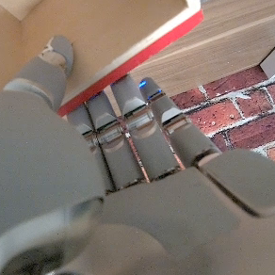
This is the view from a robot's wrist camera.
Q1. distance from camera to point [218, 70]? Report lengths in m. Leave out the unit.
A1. 0.519

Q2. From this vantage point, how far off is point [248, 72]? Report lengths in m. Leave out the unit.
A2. 0.587

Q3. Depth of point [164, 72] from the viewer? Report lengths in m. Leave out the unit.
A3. 0.425

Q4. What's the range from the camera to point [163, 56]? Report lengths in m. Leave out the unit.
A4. 0.379

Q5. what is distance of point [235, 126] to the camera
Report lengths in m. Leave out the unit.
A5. 0.539

